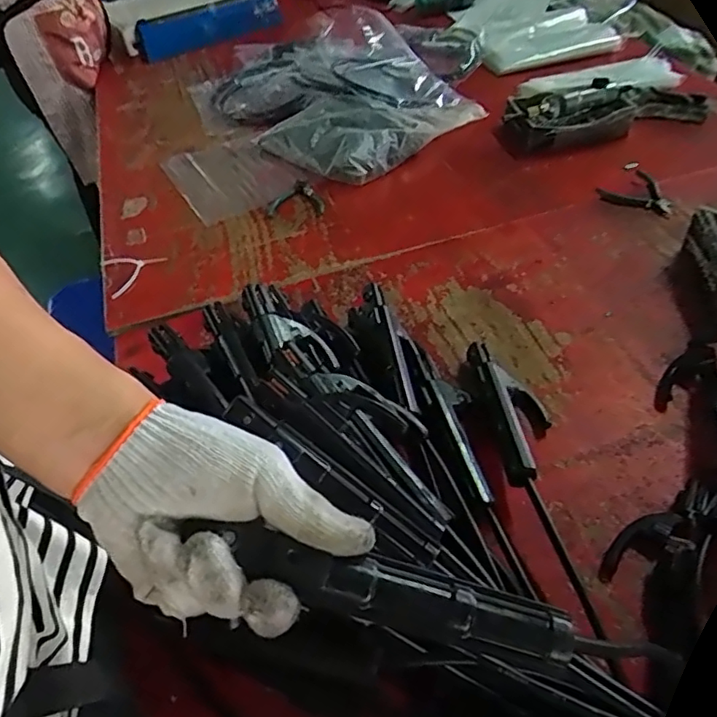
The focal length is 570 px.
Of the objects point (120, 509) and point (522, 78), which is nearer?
point (120, 509)

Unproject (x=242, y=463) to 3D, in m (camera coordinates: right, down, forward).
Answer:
(-0.058, 0.052, 0.285)

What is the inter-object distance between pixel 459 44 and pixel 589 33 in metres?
0.361

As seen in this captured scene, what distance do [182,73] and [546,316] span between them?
117.7cm

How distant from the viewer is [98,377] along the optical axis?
30.0 cm

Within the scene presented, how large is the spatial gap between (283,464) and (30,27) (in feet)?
4.698

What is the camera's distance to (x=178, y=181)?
108.7 centimetres

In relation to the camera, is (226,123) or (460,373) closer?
(460,373)

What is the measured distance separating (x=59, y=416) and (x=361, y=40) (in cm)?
122.4

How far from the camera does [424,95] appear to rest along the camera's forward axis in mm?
1162

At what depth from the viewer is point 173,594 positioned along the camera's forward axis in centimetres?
27.5

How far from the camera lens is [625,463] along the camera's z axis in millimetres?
594

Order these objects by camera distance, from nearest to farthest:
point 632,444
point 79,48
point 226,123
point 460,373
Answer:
point 632,444
point 460,373
point 226,123
point 79,48

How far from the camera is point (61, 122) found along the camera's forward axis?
1446 mm

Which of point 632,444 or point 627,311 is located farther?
point 627,311

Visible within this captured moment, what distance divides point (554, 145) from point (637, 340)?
0.532 meters

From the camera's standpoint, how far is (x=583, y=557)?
53.1cm

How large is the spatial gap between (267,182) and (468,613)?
3.036 feet

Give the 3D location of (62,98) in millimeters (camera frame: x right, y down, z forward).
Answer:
(-725, -638, 1407)

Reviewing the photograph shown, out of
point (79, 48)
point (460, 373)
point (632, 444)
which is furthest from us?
point (79, 48)

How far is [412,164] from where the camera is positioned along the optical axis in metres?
1.024

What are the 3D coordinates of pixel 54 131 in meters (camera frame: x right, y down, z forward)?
(-0.783, -0.584, 1.479)

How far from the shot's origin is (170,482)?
276mm
